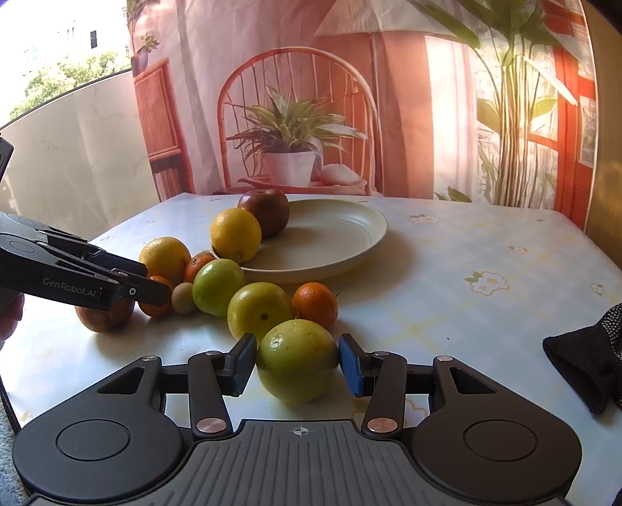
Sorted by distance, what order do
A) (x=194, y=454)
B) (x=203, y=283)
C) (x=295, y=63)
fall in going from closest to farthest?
(x=194, y=454), (x=203, y=283), (x=295, y=63)

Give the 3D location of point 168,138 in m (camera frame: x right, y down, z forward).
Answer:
(-0.385, -0.400, 0.750)

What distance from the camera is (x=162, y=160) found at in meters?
0.803

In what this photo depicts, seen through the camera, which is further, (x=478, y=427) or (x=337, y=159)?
(x=337, y=159)

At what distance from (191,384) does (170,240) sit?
0.763ft

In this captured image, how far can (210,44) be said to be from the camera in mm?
544

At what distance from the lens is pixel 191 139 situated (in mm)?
725

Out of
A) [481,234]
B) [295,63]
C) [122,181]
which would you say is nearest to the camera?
[481,234]

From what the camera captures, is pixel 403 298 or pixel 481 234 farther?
pixel 481 234

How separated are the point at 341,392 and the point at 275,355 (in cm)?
5.7

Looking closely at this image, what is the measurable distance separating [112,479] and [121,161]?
1201 millimetres

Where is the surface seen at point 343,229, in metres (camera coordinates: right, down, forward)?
(0.057, -0.052, 0.353)

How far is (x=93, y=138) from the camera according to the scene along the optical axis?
0.829 metres

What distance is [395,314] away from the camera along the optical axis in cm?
21.5

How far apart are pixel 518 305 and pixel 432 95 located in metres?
0.452

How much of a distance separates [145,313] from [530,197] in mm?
679

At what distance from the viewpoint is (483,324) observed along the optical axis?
0.186 metres

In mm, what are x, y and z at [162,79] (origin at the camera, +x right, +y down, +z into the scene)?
(-390, -556, 642)

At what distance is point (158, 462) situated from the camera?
0.042 m

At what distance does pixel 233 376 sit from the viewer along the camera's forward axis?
0.301 feet

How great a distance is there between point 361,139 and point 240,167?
32.8 cm

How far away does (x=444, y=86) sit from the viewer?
0.423 m
